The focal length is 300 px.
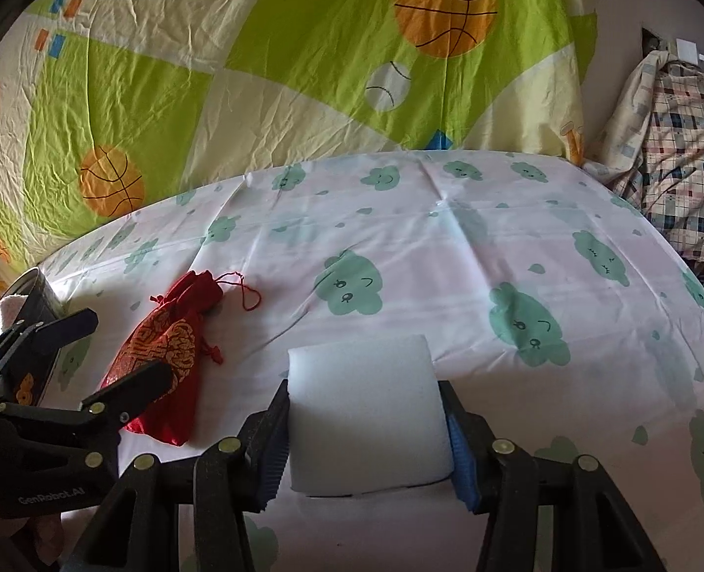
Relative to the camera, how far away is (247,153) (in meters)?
0.393

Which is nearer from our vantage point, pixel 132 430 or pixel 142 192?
pixel 132 430

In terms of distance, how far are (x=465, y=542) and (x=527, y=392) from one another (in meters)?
0.078

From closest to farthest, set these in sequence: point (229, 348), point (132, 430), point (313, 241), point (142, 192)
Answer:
1. point (132, 430)
2. point (229, 348)
3. point (313, 241)
4. point (142, 192)

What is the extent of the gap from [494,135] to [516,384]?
37.1 centimetres

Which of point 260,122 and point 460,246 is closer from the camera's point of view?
point 460,246

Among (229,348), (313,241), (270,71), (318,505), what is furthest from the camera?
(270,71)

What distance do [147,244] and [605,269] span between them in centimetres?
47.9

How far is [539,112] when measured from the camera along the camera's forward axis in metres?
0.304

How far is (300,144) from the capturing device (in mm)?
388

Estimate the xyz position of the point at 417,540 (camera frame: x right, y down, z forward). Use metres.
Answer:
(0.024, 0.098, 0.085)

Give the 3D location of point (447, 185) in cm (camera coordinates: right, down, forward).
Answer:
(9.7, -10.6, 29.2)

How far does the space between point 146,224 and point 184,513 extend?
413 millimetres

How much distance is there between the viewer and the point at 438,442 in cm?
8.4

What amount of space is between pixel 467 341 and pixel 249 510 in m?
0.132

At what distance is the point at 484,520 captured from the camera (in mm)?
85

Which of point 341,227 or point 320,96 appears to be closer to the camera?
point 341,227

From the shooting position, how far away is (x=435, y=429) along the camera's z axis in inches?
3.43

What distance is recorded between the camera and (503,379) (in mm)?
131

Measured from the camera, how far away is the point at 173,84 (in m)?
0.281

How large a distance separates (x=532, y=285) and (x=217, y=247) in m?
0.265

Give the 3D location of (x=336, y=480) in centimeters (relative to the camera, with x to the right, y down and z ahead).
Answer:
(-0.5, 6.0, 8.0)

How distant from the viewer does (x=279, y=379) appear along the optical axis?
0.153 m
